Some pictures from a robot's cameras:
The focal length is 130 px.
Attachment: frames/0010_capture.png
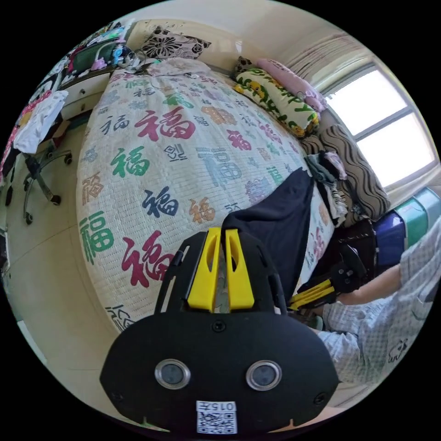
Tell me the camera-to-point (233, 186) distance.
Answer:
34.0 cm, roughly.
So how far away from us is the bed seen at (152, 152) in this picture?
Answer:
I'd estimate 25.5 cm.
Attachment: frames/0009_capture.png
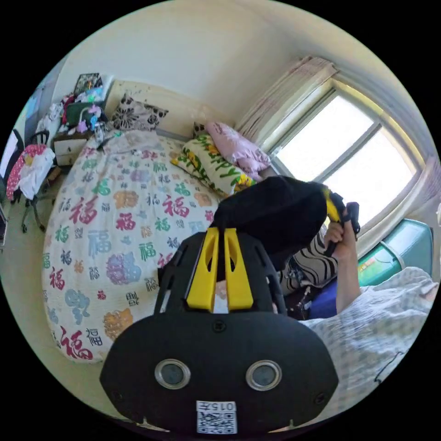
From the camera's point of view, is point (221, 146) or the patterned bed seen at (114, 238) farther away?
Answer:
Point (221, 146) is more distant.
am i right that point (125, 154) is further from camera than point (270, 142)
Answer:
No.
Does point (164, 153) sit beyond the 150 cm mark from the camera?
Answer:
No.
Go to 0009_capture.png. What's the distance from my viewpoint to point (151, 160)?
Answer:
Estimated at 88.3 cm.
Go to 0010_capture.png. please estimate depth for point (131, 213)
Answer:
Roughly 21.1 cm from the viewpoint.
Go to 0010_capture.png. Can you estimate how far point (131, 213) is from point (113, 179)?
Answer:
Just about 9.2 cm.
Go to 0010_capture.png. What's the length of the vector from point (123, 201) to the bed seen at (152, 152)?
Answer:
That's roughly 14.0 cm.
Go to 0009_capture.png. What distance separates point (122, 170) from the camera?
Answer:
Somewhere near 68.0 cm.
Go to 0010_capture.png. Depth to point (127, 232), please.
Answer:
Looks like 20.0 cm.
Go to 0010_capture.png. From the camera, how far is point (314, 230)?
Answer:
Looks like 50.5 cm.
